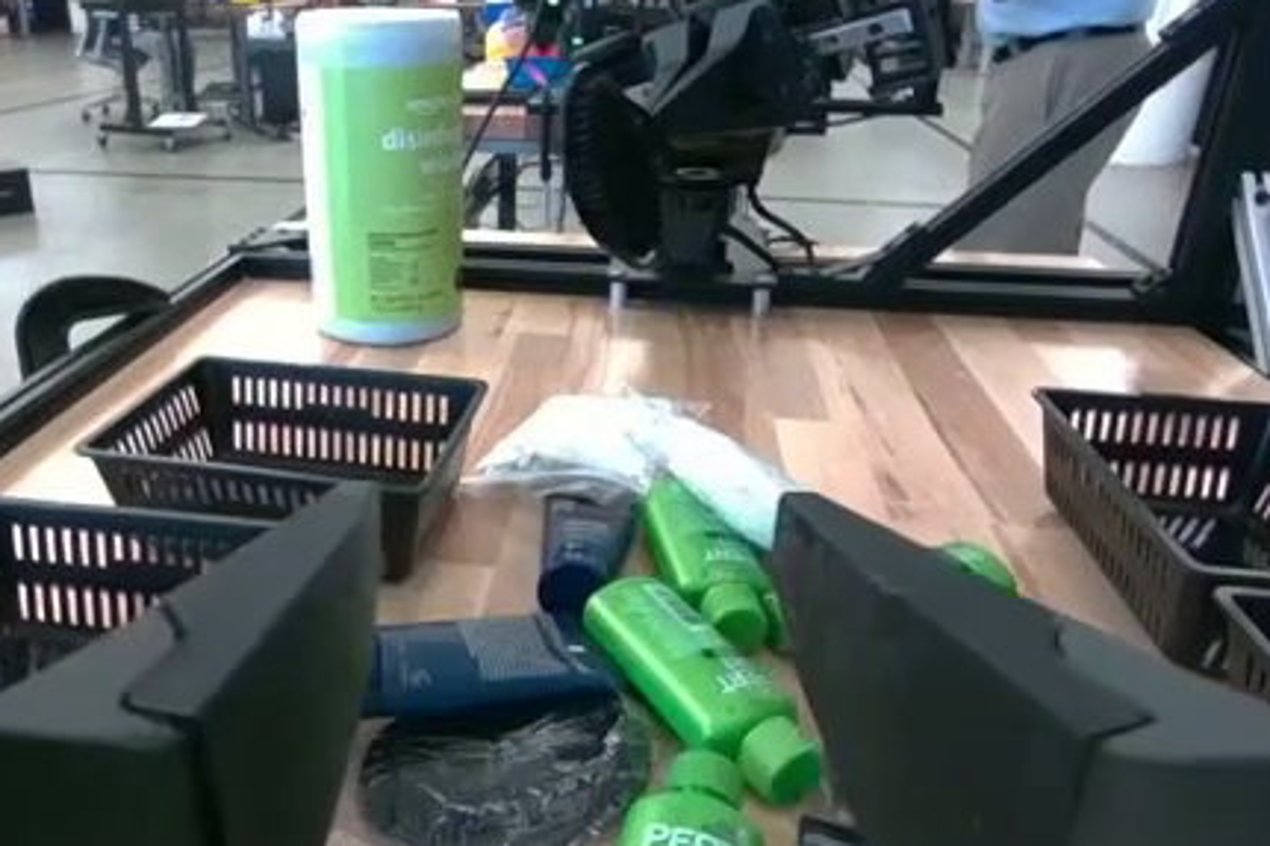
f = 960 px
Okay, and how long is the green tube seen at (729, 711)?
Approximately 10.1 centimetres.
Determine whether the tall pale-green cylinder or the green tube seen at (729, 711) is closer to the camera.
The green tube.
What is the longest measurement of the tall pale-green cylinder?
Approximately 21.6 centimetres.
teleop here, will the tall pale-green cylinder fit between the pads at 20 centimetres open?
Yep.
